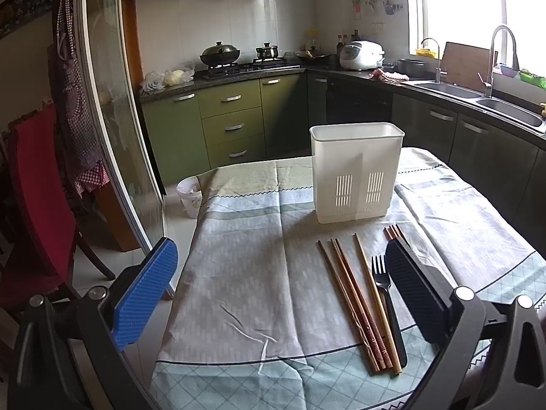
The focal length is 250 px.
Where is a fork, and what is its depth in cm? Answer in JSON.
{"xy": [379, 282], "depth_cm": 30.7}
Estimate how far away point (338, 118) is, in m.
1.696
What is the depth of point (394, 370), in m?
0.192
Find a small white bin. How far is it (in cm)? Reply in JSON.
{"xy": [354, 158], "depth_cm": 36.7}
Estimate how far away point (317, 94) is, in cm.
184.4
